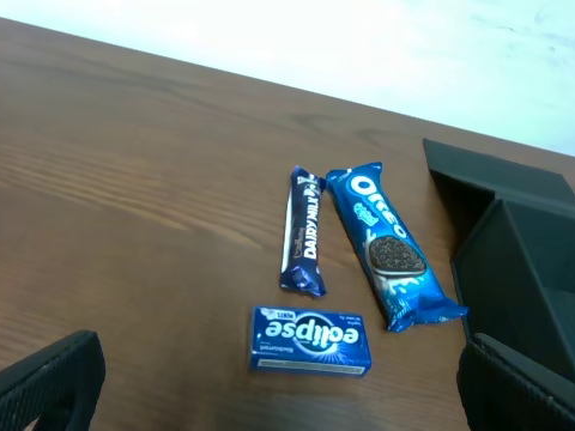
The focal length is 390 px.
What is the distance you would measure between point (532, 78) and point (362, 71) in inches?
9.53

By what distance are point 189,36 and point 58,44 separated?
0.19 meters

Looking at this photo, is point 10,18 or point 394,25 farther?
point 10,18

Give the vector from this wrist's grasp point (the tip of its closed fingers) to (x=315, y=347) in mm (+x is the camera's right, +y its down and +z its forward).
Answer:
(21, 49, 148)

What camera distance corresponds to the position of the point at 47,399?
0.240 ft

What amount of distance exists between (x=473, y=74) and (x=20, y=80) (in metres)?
0.60

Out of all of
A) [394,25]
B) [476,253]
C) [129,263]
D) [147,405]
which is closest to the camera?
[147,405]

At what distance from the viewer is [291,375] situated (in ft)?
0.82

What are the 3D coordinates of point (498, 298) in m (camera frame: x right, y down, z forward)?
(0.152, 0.060, 0.282)

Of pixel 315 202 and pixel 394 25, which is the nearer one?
pixel 315 202

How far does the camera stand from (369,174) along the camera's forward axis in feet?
1.23

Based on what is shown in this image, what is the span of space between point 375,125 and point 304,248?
31.8 centimetres

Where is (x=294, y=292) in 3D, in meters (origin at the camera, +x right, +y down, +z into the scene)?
(0.005, 0.060, 0.301)

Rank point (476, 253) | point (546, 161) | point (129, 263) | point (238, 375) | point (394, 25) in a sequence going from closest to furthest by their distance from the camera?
1. point (238, 375)
2. point (129, 263)
3. point (476, 253)
4. point (394, 25)
5. point (546, 161)

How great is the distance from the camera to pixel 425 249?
0.37m

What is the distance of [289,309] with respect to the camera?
0.26 metres

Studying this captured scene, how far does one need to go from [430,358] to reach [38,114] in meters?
0.45

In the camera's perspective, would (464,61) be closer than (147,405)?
No

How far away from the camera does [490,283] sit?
0.976ft

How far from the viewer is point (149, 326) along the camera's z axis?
25.5cm

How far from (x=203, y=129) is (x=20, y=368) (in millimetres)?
405

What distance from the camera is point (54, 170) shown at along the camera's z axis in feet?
1.14

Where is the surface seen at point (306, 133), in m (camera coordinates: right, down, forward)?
(0.023, -0.104, 0.496)

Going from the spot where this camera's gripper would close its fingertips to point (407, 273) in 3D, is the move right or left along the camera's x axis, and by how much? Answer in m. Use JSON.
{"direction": "right", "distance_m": 0.091}

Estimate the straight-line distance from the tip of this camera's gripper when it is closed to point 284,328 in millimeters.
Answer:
158

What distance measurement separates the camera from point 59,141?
0.38 metres

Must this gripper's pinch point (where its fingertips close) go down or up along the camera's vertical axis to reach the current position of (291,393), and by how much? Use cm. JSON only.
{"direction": "down", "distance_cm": 7.7}
